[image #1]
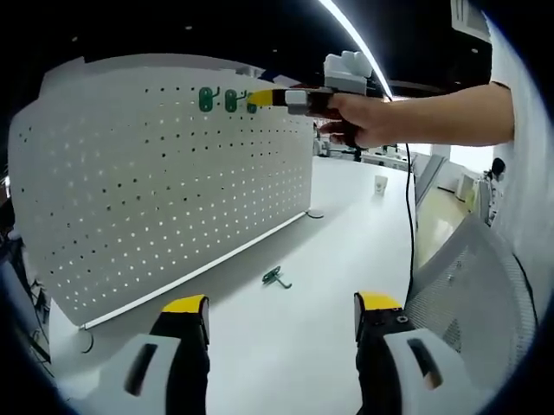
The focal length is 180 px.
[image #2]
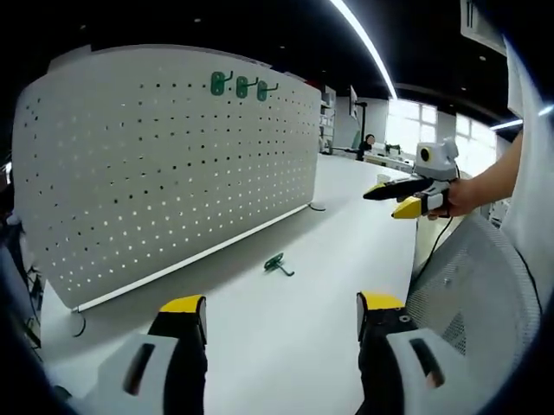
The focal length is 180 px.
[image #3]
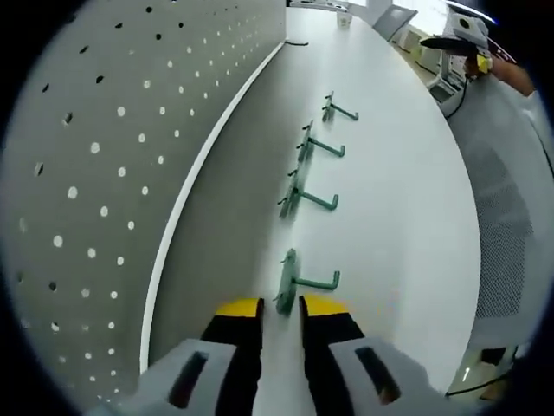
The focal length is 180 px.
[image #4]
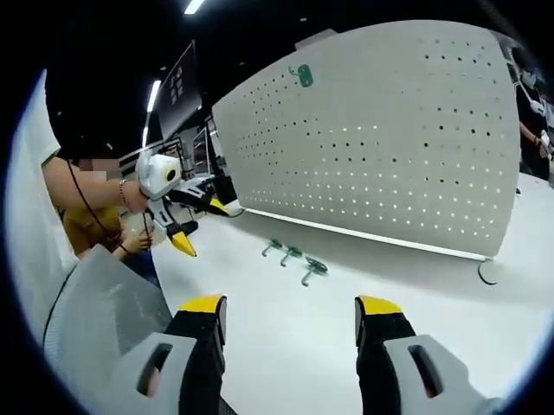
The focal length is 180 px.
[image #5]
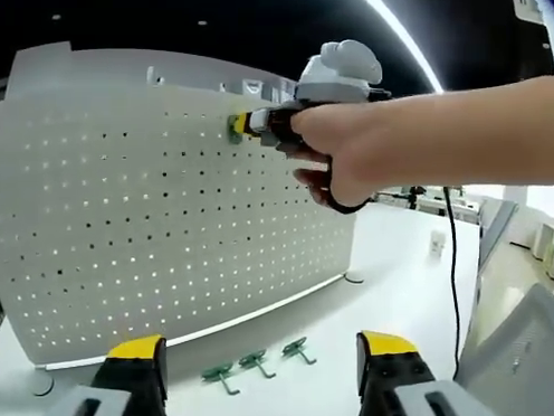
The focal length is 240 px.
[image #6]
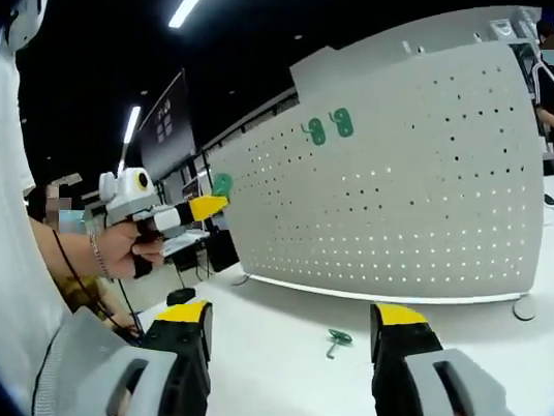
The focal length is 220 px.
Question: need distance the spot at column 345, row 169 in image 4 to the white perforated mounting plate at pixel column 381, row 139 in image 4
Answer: Roughly 8.7 cm

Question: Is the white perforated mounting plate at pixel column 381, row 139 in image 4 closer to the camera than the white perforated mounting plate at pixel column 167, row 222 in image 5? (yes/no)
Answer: Yes

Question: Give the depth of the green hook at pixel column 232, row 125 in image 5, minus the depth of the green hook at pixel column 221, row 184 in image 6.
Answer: 4.4 cm

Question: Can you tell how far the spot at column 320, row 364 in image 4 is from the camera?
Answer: Roughly 14.6 cm

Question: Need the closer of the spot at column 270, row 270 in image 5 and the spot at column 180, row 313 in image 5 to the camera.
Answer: The spot at column 180, row 313 in image 5

